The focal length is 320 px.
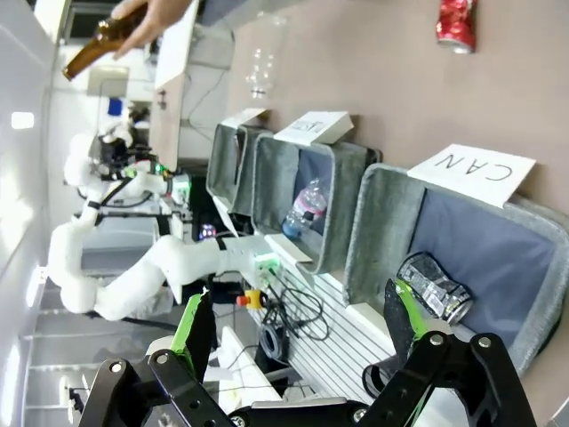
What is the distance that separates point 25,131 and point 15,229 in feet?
4.357

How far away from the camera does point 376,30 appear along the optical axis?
0.503m

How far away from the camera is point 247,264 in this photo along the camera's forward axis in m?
1.063

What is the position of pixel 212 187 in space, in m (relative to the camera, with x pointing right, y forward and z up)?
(-0.234, 1.025, 0.105)

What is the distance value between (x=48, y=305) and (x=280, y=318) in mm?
3817

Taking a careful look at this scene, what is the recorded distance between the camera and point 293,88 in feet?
2.423

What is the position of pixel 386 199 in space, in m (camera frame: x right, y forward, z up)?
(0.147, 0.454, 0.029)

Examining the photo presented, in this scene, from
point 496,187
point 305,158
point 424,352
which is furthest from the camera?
point 305,158

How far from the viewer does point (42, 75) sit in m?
3.611

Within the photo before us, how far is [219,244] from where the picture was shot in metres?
1.024

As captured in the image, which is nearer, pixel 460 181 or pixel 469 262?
pixel 460 181

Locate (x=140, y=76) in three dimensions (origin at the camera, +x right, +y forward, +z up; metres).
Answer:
(-2.587, 5.053, 2.587)

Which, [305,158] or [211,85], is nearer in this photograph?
[305,158]

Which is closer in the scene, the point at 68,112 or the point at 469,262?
the point at 469,262

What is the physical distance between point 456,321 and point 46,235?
230.70 inches

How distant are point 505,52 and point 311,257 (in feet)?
1.597

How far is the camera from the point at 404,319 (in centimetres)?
11.7

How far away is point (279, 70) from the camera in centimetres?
79.2

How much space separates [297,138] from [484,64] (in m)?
0.334

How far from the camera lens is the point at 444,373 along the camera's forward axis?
9.0 centimetres

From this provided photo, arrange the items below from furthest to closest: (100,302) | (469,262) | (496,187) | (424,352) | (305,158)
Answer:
(100,302), (305,158), (469,262), (496,187), (424,352)

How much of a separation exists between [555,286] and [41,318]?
4365 millimetres

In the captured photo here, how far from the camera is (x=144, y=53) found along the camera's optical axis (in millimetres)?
4949
